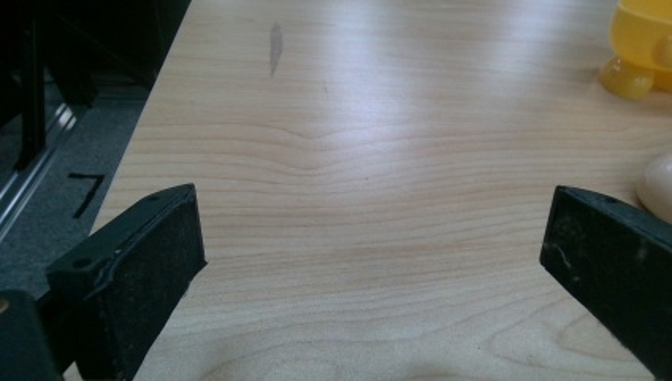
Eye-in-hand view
Which of point [53, 219] and point [175, 142] is at the greater distance from the camera?

point [53, 219]

What's the distance from my viewpoint to point [45, 196]? Give it in inches. Digits only.

33.3

Find out if point [35, 221] is farther than 60 inches from the camera
Write 1 for yes and 0 for no.

0

How far into the scene is point [487, 348], counting from the camera? Give it in inches. Digits only.

5.0

Depth estimate for point [419, 305], please. Give it in inches. Digits only.

5.4

Along the viewing direction, how far away is point [618, 132]? Give it in inches. Digits only.

9.6

How much distance lies between point [35, 221] and point [487, 348], point to point? Give it in inches. Digits only.

39.8

